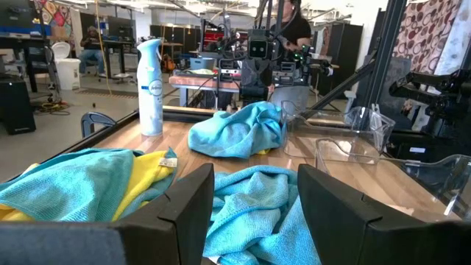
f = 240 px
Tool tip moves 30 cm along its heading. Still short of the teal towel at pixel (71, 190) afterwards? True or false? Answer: false
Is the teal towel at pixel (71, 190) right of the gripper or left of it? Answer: left
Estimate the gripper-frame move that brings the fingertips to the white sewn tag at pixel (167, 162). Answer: 13.8 cm to the left, 13.9 cm down, 29.2 cm forward
